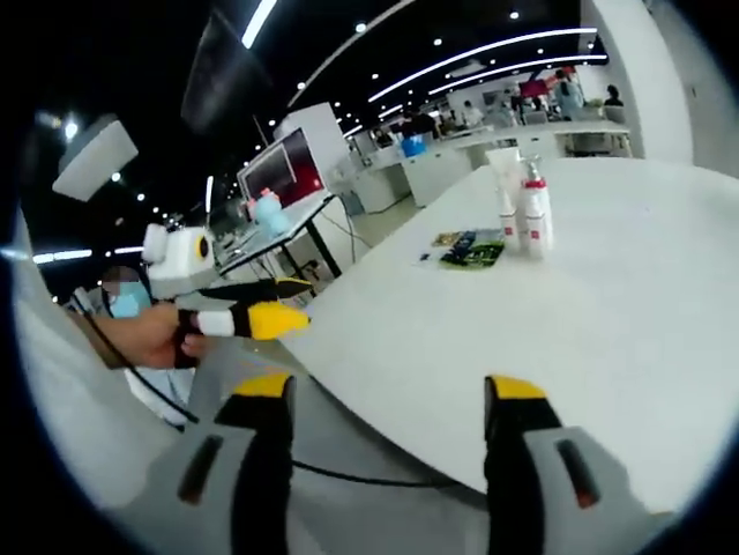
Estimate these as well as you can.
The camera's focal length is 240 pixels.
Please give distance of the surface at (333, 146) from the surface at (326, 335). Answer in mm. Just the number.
4699
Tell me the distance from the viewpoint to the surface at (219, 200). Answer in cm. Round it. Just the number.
418
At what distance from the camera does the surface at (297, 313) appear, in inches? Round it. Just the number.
7
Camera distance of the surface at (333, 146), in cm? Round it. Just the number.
424
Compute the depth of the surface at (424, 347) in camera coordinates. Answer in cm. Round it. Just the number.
31
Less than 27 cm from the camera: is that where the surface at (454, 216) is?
no
